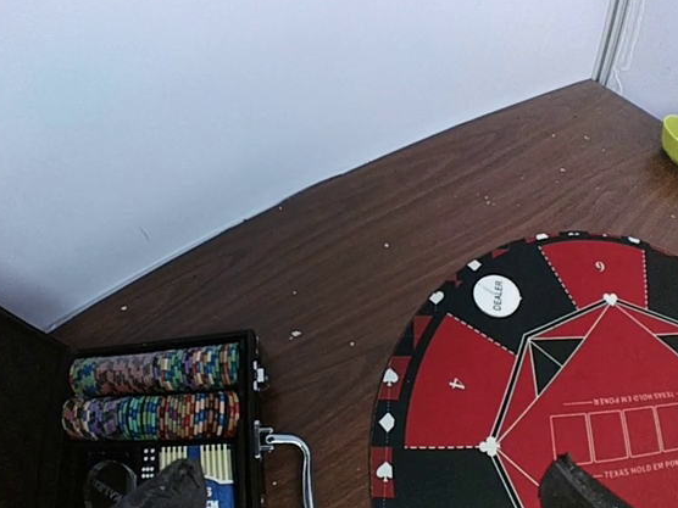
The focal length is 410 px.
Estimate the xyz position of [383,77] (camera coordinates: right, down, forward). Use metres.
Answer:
(0.052, -0.218, 0.472)

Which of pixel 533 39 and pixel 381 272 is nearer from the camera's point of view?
pixel 381 272

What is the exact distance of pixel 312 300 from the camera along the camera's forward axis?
40.7 centimetres

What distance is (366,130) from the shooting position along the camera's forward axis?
1.685 ft

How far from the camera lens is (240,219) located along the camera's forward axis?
49.9cm

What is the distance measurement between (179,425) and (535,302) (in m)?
0.345

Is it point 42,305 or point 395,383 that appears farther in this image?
point 42,305

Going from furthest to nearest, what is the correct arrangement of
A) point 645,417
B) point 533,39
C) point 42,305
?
point 533,39 > point 42,305 > point 645,417

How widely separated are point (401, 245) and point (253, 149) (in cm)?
19.8

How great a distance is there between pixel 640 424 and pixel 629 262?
7.57 inches

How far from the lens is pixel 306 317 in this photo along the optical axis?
0.395m

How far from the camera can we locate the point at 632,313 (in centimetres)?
34.5

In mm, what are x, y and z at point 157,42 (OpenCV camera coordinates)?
(-166, -193, 317)

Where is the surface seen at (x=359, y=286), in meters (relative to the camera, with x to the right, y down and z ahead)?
(0.020, 0.033, 0.411)

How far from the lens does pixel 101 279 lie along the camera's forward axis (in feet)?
1.446

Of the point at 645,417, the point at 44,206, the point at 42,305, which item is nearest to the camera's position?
the point at 645,417

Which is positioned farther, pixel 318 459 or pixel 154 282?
pixel 154 282

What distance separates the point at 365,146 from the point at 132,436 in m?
0.431

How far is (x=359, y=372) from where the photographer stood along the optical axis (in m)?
0.352

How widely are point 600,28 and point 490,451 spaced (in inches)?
30.72

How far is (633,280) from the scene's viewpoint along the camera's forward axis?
0.369 m

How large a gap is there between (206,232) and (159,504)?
439mm

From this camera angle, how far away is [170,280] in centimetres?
44.6
